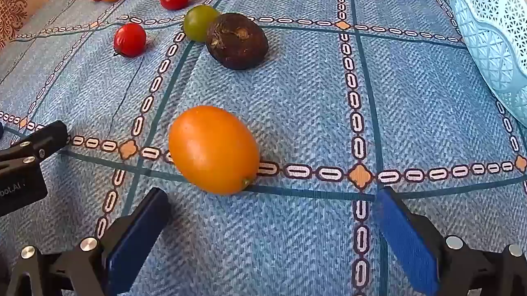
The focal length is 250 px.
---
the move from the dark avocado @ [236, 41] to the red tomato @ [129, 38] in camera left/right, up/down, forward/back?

8.7 cm to the left, 1.3 cm up and 1.6 cm forward

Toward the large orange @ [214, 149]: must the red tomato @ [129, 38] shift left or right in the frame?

right

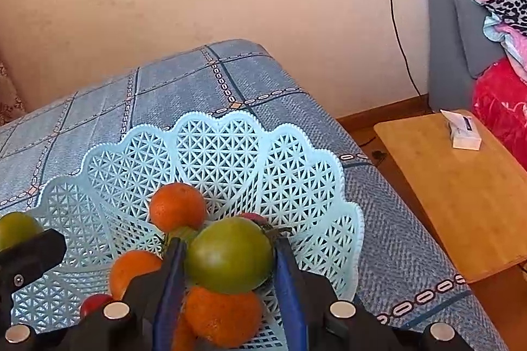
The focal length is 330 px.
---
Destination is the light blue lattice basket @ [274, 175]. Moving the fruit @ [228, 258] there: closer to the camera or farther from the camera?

farther

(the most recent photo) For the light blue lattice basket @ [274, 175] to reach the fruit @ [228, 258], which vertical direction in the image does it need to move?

down

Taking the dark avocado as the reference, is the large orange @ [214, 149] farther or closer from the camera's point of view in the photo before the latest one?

closer

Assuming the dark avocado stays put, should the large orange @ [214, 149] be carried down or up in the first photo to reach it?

up

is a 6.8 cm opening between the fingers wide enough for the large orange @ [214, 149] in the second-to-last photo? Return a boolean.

true

